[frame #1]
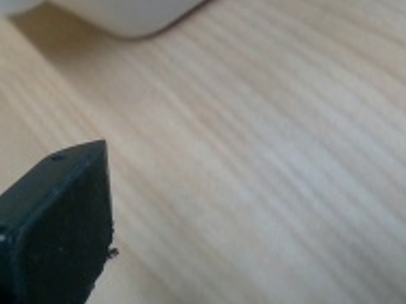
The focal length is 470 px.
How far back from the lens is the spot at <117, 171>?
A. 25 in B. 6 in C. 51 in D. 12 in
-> B. 6 in
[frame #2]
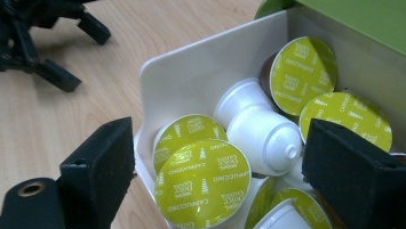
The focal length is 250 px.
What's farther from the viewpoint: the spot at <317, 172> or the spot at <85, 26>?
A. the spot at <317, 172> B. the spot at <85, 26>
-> B. the spot at <85, 26>
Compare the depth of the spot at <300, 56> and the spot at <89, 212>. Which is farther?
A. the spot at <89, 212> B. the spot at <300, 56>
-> B. the spot at <300, 56>
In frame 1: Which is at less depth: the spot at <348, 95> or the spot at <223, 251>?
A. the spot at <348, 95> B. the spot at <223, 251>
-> B. the spot at <223, 251>
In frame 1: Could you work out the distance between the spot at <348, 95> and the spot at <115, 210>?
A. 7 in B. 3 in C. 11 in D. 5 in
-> B. 3 in
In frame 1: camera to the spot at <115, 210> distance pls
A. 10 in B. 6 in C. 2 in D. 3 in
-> B. 6 in
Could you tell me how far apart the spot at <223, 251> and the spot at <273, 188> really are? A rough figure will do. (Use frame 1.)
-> 1 in
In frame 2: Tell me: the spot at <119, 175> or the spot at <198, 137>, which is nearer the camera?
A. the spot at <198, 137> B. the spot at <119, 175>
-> B. the spot at <119, 175>
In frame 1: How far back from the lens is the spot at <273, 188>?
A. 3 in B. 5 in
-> B. 5 in
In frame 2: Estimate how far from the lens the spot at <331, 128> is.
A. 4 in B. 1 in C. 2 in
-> A. 4 in
